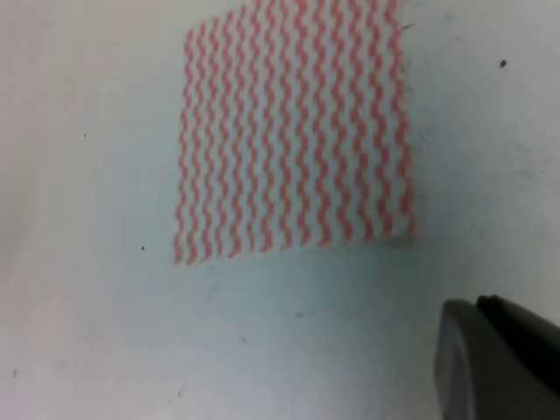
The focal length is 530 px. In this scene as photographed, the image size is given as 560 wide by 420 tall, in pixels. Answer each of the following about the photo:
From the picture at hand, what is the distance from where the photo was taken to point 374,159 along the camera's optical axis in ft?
1.05

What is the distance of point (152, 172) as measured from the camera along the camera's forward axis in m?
0.43

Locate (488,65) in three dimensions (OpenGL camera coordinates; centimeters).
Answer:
(11.7, 8.5, -28.7)

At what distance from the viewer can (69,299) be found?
0.46 meters

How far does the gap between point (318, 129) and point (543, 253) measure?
153 millimetres

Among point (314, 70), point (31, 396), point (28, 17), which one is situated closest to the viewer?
point (314, 70)

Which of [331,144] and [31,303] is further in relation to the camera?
[31,303]

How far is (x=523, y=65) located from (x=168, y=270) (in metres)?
0.27

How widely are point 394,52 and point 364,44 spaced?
0.02 metres

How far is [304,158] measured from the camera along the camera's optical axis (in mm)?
350

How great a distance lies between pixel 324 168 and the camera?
0.34m

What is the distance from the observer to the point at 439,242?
289 mm

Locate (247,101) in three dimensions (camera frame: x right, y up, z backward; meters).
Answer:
(-0.017, 0.091, -0.388)

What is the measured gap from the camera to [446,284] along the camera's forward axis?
284 mm

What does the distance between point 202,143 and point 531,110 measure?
0.23 metres

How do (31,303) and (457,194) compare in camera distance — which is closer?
(457,194)

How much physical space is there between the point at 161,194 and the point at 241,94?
10.2 centimetres

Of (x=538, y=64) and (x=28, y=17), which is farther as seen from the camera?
(x=28, y=17)

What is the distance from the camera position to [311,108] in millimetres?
354

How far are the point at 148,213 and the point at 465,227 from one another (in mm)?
248

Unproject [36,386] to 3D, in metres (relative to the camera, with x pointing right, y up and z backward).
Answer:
(-0.203, -0.140, -0.465)

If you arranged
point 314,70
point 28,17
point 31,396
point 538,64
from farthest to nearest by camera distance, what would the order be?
point 28,17, point 31,396, point 314,70, point 538,64

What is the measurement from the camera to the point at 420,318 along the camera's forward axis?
0.947 feet
